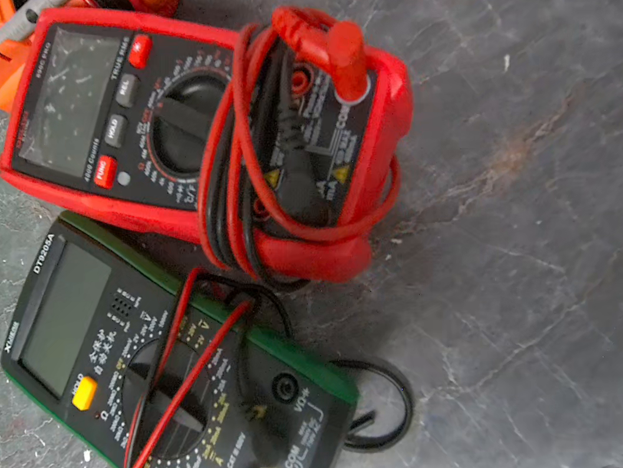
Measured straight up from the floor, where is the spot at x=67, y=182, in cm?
4.7 centimetres.
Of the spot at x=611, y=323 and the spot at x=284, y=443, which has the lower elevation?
The spot at x=611, y=323.
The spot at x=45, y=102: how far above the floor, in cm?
4.7 centimetres.
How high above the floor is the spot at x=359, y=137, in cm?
5.3 centimetres.
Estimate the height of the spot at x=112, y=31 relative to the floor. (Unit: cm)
4.8 centimetres.
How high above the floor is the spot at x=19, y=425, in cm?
0.0 centimetres.
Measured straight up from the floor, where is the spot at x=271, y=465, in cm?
3.7 centimetres.
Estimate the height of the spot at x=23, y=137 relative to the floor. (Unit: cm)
4.7 centimetres.
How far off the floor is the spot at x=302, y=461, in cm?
3.8 centimetres.
